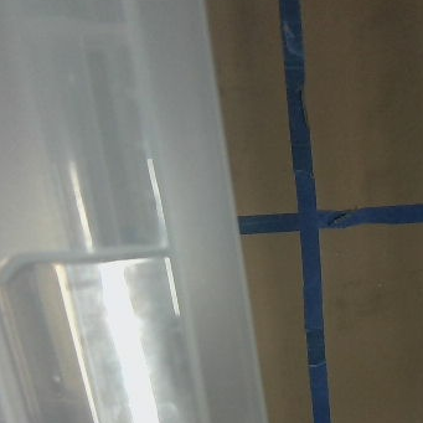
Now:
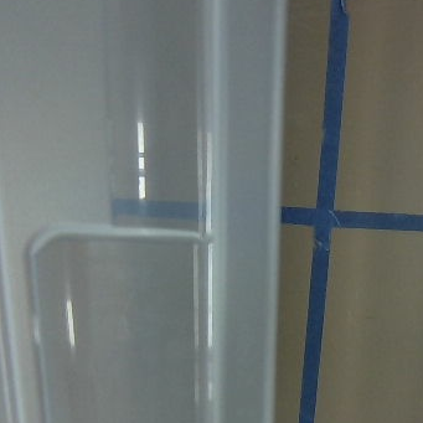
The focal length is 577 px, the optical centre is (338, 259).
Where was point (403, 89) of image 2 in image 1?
out of view
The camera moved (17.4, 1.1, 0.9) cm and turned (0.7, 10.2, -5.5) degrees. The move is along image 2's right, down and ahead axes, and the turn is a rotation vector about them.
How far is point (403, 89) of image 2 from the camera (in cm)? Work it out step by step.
In image 1: out of view, so can't triangulate
Depth by eye ~ 31.4 cm
